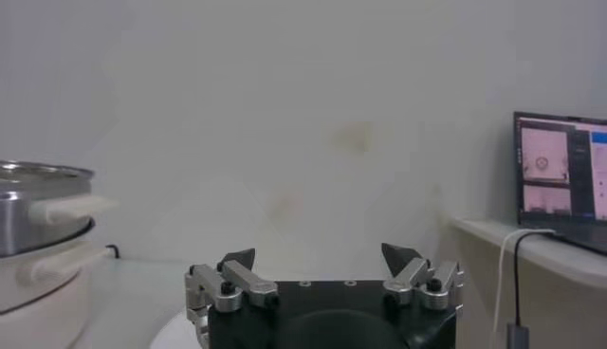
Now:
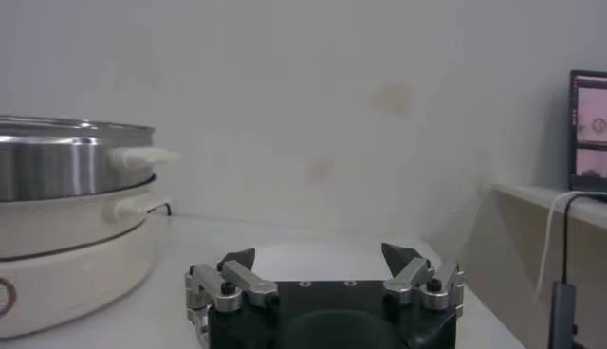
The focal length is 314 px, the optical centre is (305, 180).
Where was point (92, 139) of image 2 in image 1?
[12, 194]
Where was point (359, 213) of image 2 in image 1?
[321, 251]
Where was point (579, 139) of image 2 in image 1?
[525, 176]
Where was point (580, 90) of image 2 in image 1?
[523, 130]
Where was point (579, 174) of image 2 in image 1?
[526, 209]
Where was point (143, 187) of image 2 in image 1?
[76, 239]
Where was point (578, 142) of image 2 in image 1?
[524, 179]
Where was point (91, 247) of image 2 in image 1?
[1, 316]
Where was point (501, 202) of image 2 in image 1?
[458, 236]
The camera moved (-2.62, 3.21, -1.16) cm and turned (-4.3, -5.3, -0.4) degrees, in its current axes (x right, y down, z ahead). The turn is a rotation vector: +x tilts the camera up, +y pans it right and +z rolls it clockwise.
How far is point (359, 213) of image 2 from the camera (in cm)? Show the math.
Same point in image 1: (321, 251)
Lens distortion: small
With the camera's turn undone = (321, 251) rotated by (4.3, 5.3, 0.4) degrees = (350, 227)
Parallax in y = 227 - 213 = 14 px
Pixels from centre = 227 - 180 = 47 px
Depth = (focal length · move down - pixels from centre · move ahead) / parallax = (314 · 3.21 - 47 · (-1.16)) / 14 = (1007.94 - (-54.52)) / 14 = 1062.46 / 14 = 75.9 cm
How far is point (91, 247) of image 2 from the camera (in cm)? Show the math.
Same point in image 1: (1, 316)
Lens distortion: small
With the camera's turn undone = (1, 316) rotated by (4.3, 5.3, 0.4) degrees = (59, 278)
Parallax in x = 59 - 91 = -32 px
Pixels from centre = 59 - 305 = -246 px
Depth = (focal length · move right - pixels from centre · move ahead) / parallax = (314 · (-2.62) - (-246) · (-1.16)) / (-32) = (-822.68 - 285.36) / (-32) = -1108.04 / (-32) = 34.6 cm
